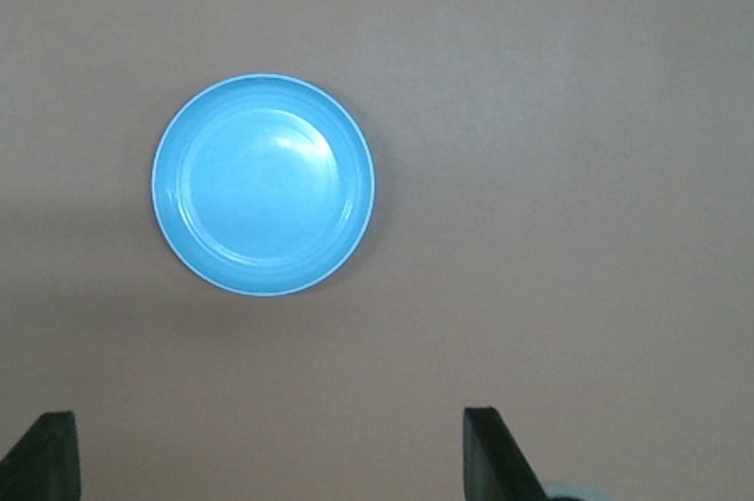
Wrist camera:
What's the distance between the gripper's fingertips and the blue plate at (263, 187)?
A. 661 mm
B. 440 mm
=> B.
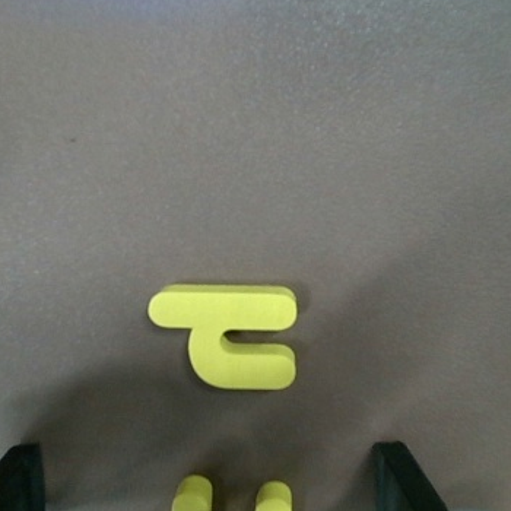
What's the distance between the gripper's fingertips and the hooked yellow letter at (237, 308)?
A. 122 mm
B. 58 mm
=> B.
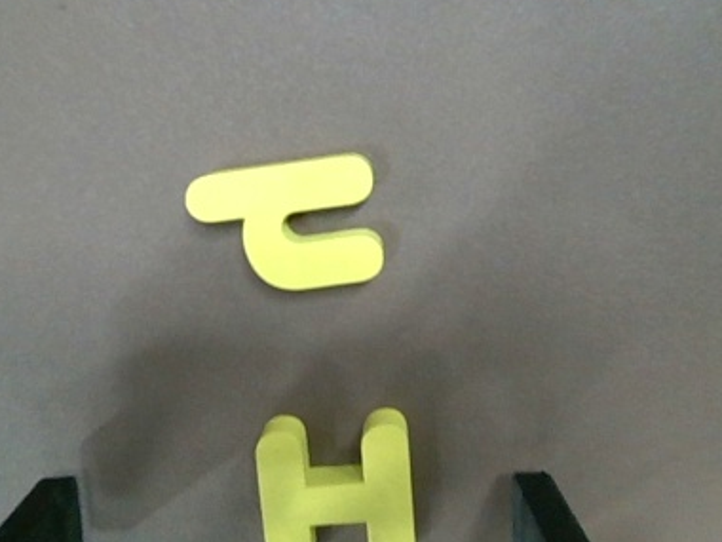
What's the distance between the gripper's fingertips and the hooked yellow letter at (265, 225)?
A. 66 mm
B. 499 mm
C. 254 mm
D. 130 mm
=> A.
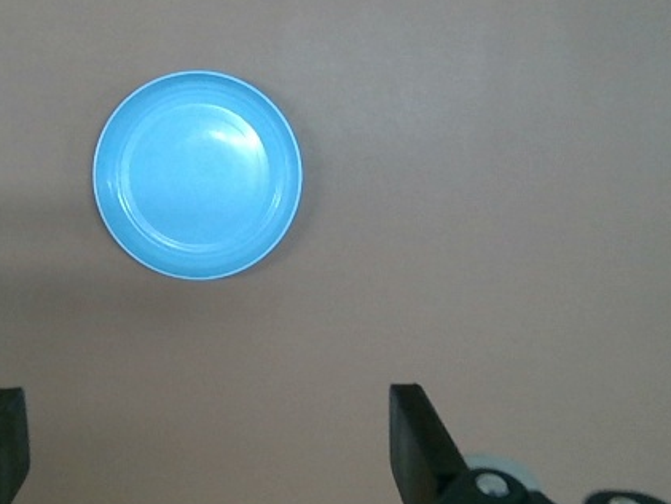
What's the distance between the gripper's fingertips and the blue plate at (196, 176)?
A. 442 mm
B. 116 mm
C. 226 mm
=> A.
